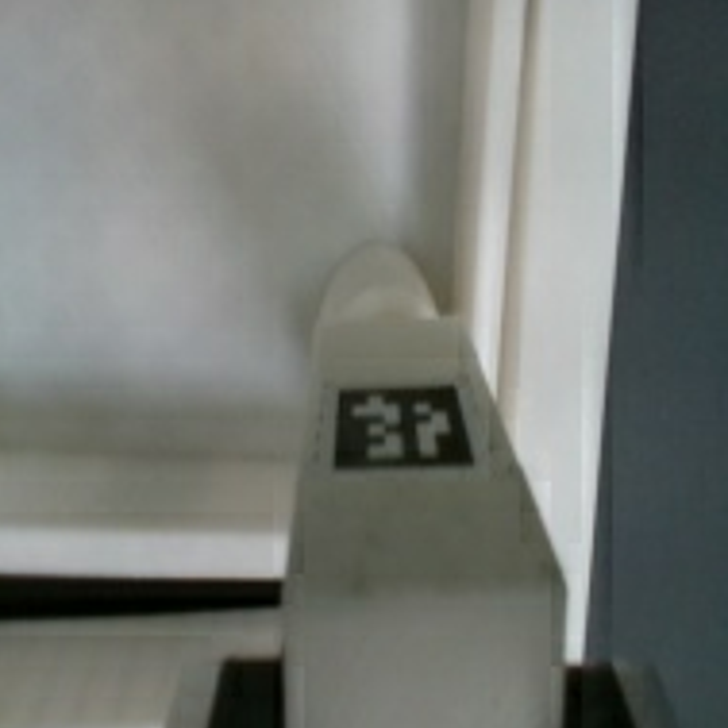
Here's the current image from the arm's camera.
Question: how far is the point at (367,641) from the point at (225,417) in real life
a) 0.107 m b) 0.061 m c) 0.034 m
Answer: a

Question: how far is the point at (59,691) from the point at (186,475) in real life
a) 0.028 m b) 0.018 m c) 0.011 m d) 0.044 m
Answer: d

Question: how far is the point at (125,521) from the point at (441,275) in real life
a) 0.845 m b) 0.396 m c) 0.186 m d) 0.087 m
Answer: d

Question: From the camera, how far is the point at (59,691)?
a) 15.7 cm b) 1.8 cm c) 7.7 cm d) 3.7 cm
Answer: a

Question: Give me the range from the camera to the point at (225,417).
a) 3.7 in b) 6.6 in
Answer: b

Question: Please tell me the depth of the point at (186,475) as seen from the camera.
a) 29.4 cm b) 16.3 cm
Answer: b

